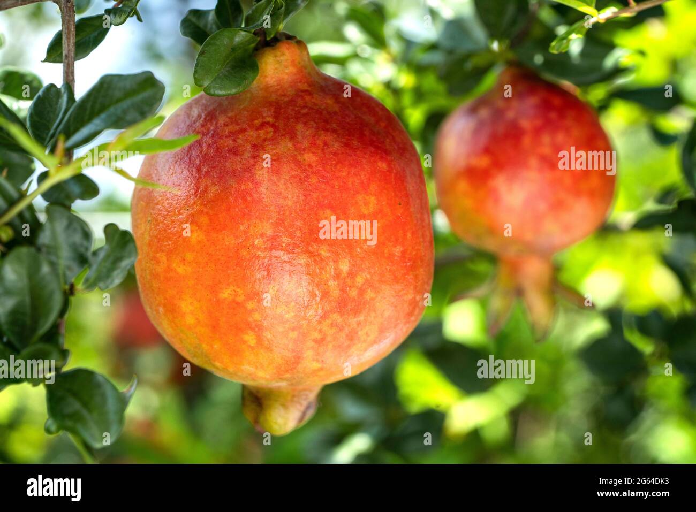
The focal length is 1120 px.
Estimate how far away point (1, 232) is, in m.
0.312
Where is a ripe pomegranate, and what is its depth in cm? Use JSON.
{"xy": [280, 237], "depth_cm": 33.3}
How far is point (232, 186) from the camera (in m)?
0.335
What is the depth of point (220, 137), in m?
0.342
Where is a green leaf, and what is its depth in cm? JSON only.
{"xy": [111, 106], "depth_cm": 31.2}
